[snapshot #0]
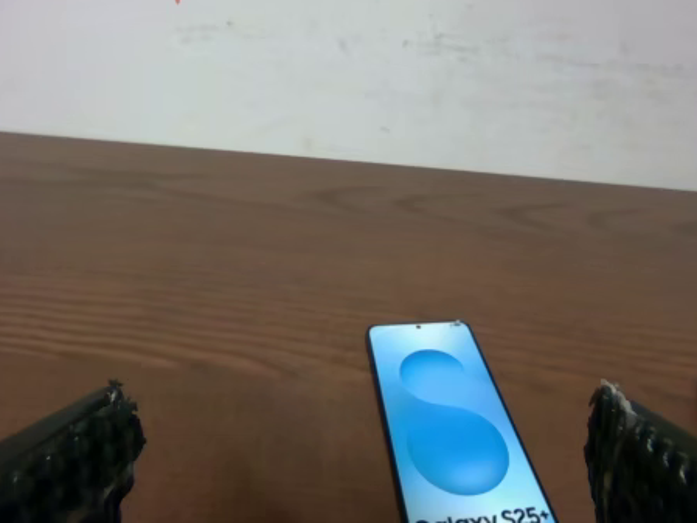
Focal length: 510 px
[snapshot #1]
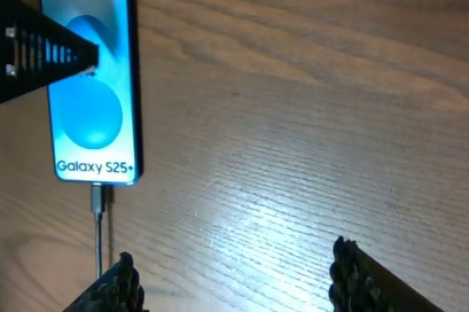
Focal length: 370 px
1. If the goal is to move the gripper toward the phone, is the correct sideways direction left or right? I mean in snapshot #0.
Right
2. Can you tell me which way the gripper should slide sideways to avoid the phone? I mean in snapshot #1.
Right
